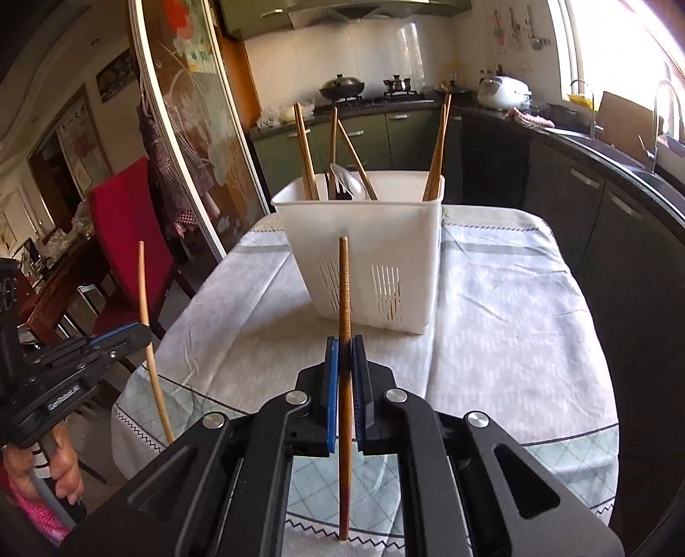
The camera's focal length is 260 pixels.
Q: the depth at the spot at 529,222?
[A] 30 inches
[B] 7 inches
[C] 15 inches
A: [C]
Q: Checking: how far is the spot at 319,476 from my camera right now?
[A] 7 inches
[B] 11 inches
[C] 17 inches
[D] 25 inches
A: [A]
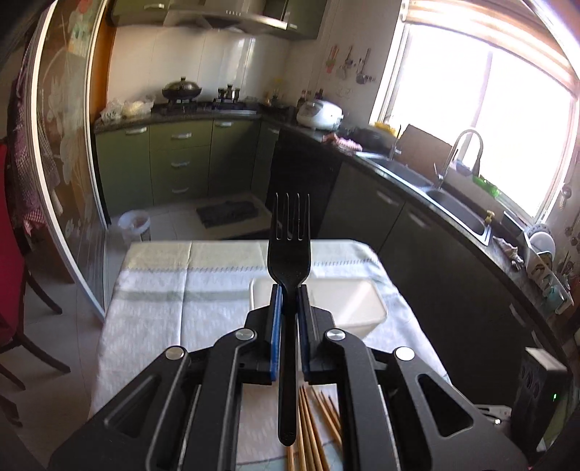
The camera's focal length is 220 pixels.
Q: the depth at the spot at 323,54?
[A] 41 inches
[B] 58 inches
A: [B]
Q: Checking: how far is the spot at 418,176 from my camera right now?
[A] 43 inches
[B] 25 inches
A: [A]
